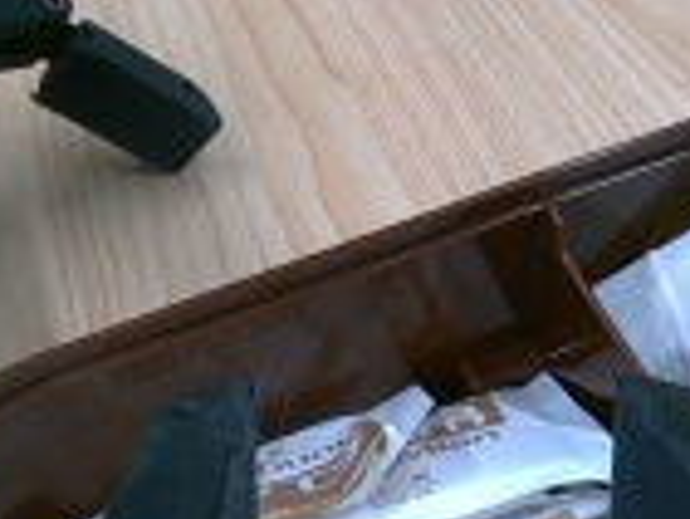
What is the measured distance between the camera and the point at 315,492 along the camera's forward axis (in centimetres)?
17.0

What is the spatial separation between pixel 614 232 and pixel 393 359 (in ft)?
0.146

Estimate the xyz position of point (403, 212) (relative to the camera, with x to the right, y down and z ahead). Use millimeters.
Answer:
(14, -11, 263)

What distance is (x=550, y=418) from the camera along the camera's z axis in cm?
18.3

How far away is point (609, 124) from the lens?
273mm

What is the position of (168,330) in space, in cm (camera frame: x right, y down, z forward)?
(-2.8, 1.1, 16.7)

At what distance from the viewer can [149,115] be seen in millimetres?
265

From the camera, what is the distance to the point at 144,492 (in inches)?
3.12

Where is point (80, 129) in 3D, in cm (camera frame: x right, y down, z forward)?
(-7.1, -3.4, 29.4)

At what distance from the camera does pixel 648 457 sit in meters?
0.086

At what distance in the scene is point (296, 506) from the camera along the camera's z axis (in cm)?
16.8

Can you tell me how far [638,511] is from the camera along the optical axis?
0.088 meters

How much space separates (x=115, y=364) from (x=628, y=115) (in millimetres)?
161

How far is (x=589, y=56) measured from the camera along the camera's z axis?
290 mm
